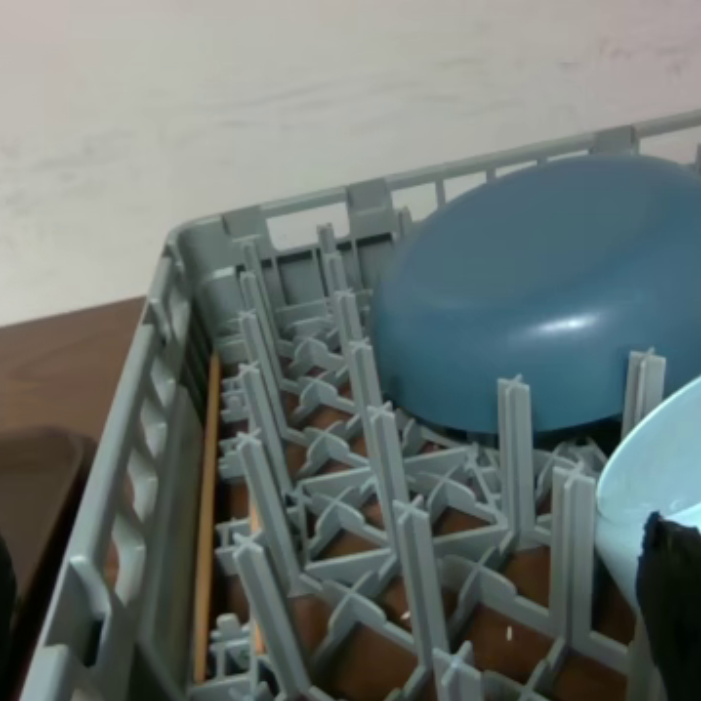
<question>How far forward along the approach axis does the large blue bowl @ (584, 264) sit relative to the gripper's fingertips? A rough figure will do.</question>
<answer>Something like 0.19 meters.</answer>
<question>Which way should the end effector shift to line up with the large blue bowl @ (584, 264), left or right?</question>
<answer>Easy: right.</answer>
